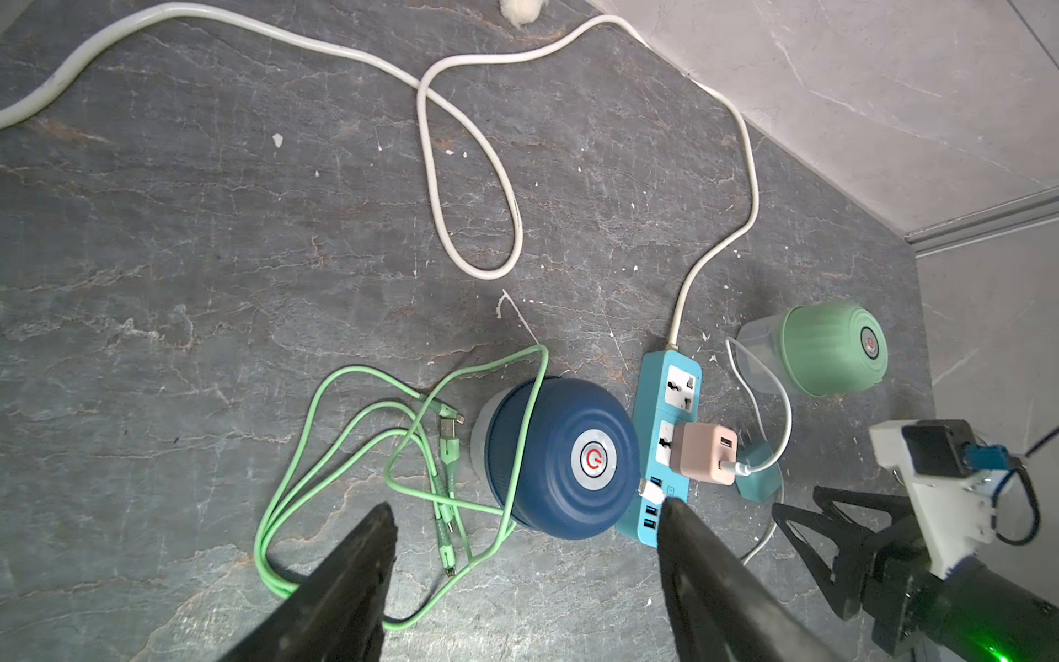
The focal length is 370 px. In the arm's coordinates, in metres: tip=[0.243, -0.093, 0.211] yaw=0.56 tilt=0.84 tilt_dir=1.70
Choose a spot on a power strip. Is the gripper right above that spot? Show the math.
Power strip: pixel (668, 436)
Going straight down, the gripper lands at: (414, 462)
Error right in the picture ≈ 0.214 m
Error up in the picture ≈ 0.015 m
Picture right, in the arm's axes = (cos(yaw), sin(yaw)) = (cos(0.56), sin(0.56)) = (0.847, 0.531)
Picture up, in the arm's axes = (-sin(yaw), cos(yaw)) = (-0.531, 0.847)
Move = error right × picture right + error up × picture up = 0.214 × (0.847, 0.531) + 0.015 × (-0.531, 0.847) = (0.173, 0.126) m
Target = tip + move = (0.243, -0.093) + (0.173, 0.126) = (0.416, 0.033) m
Length of the move = √(0.173² + 0.126²) = 0.214 m
Lined up (within 0.02 m)? 0.214 ≥ 0.02, so no
